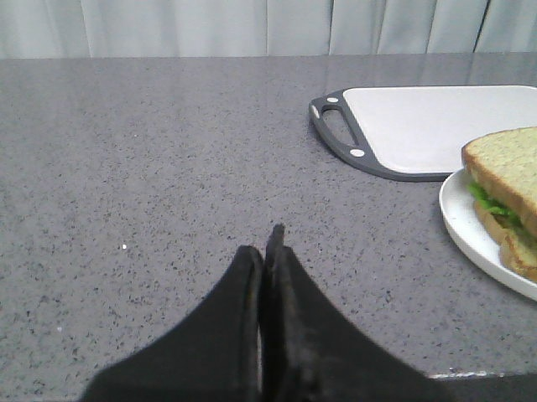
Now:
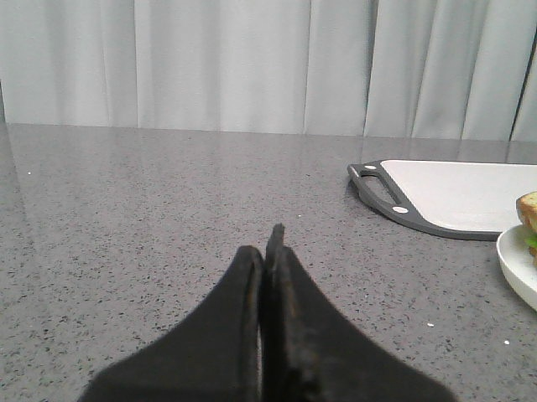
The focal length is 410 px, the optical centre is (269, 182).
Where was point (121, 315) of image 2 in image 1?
[96, 290]
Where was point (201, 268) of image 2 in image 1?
[168, 233]
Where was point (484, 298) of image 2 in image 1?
[424, 245]
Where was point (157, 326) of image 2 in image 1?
[130, 299]
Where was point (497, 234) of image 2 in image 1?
[444, 176]
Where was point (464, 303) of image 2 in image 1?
[406, 252]
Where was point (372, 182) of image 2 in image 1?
[334, 117]
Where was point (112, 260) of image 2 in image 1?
[82, 230]
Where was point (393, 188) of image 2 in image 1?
[352, 124]
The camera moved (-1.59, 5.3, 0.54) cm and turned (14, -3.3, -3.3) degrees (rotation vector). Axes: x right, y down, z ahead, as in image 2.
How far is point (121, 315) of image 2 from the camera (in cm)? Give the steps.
In image 1: (96, 290)
Lens distortion: small
With the camera's turn undone = (96, 290) rotated by (-14, 3.3, 3.3) degrees = (99, 392)
Parallax in y = 392 - 315 = 77 px
Pixels from centre = 392 - 182 = 210 px
Depth = (focal length * move down - pixels from centre * move ahead) / parallax = (410 * 5.3 - 210 * 0.54) / 77 = (2173 - 113.4) / 77 = 2059.6 / 77 = 26.7 cm
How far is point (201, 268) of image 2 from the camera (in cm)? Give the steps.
In image 1: (168, 233)
Lens distortion: small
With the camera's turn undone = (168, 233) rotated by (-14, 3.3, 3.3) degrees = (182, 333)
Parallax in y = 333 - 268 = 65 px
Pixels from centre = 333 - 182 = 151 px
Depth = (focal length * move down - pixels from centre * move ahead) / parallax = (410 * 5.3 - 151 * 0.54) / 65 = (2173 - 81.54) / 65 = 2091.46 / 65 = 32.2 cm
